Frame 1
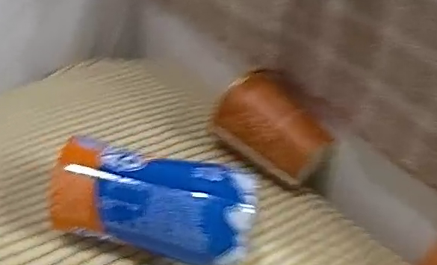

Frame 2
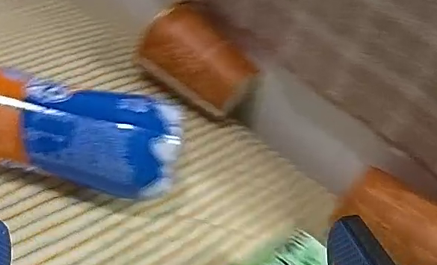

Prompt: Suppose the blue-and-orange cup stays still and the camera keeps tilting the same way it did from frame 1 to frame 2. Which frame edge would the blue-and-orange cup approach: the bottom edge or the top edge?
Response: the top edge

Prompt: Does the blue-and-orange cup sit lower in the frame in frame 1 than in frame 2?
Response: yes

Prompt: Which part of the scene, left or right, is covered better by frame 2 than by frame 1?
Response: right

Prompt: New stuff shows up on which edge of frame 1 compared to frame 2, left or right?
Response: left

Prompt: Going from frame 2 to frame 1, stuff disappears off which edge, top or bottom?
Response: bottom

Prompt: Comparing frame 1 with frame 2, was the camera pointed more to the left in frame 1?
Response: yes

